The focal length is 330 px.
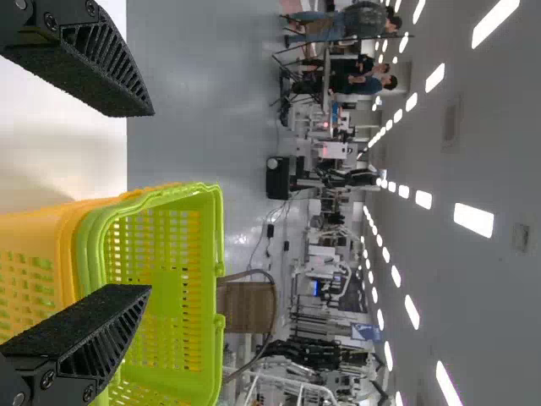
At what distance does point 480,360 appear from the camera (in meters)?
3.71

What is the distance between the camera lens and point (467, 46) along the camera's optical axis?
14.976ft

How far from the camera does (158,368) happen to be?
0.53 metres

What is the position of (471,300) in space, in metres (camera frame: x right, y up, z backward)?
(2.452, -1.230, -4.005)

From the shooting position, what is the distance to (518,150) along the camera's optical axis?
10.474 feet

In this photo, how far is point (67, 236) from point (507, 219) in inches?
157.33

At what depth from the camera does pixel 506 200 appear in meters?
3.36

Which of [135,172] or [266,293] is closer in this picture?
[135,172]

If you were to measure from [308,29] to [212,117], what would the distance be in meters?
3.13

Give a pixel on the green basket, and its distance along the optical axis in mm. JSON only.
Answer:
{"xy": [173, 288], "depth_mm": 504}

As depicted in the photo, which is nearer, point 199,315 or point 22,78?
point 22,78

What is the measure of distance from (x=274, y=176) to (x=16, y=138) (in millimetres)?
4171

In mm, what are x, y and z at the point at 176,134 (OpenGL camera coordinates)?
(-624, 433, -2214)

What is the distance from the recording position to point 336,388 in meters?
3.37

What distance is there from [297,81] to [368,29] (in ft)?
4.36

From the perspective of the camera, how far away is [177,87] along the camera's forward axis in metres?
2.17

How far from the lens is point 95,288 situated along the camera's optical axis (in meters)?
0.25

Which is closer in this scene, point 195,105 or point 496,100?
point 195,105
